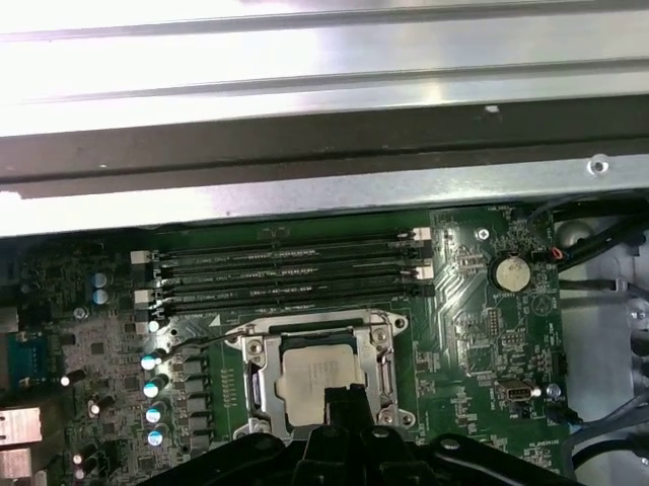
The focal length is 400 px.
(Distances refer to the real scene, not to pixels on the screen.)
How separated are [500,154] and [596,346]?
0.233m

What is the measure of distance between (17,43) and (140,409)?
230mm

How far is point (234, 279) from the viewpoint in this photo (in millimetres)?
223

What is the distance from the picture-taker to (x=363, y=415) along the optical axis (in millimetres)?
128

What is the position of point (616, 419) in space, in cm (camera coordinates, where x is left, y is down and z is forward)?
(-14.1, 8.3, 19.1)

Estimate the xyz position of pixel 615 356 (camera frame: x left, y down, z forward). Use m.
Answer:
(-0.184, 0.069, 0.250)

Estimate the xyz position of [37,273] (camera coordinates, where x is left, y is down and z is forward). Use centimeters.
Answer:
(15.7, 1.5, 21.8)

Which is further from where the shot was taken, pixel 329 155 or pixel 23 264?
pixel 23 264

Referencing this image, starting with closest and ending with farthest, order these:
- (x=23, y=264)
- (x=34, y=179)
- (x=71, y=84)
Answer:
(x=34, y=179) < (x=23, y=264) < (x=71, y=84)

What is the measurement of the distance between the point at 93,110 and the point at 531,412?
32.0 centimetres

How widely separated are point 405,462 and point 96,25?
0.285 metres

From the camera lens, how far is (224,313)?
224mm

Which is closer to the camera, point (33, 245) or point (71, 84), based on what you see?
point (33, 245)

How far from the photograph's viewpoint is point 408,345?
0.751 feet

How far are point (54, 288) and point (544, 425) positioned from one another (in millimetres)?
290

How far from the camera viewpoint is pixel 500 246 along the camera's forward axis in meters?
0.231

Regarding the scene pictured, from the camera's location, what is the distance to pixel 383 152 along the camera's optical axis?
0.077 m

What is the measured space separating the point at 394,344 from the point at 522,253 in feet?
0.298

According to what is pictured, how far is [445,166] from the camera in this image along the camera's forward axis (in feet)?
0.255

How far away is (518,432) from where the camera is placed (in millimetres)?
232

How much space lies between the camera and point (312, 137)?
76 mm

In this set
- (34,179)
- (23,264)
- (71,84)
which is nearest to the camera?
(34,179)

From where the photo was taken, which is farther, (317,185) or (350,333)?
(350,333)
